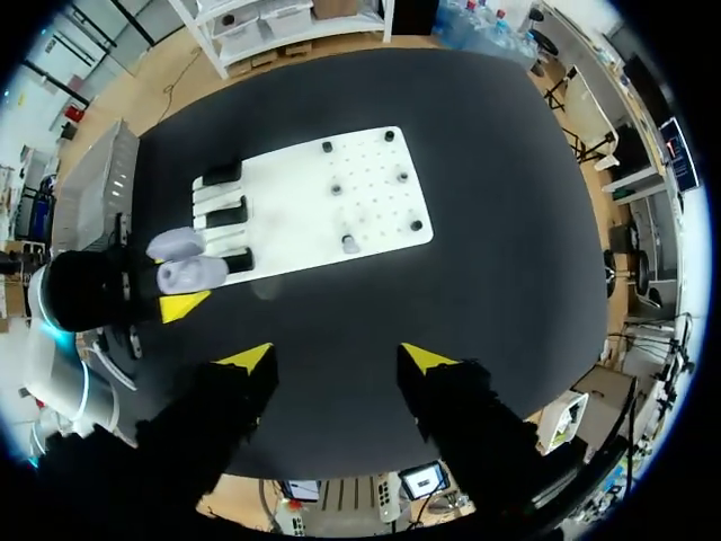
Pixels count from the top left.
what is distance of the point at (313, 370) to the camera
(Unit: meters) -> 0.265
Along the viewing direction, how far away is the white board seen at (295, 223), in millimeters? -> 270
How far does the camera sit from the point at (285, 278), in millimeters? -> 272
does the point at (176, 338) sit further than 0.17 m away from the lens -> Yes.
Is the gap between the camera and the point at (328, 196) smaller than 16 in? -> Yes.
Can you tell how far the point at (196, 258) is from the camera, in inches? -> 5.2
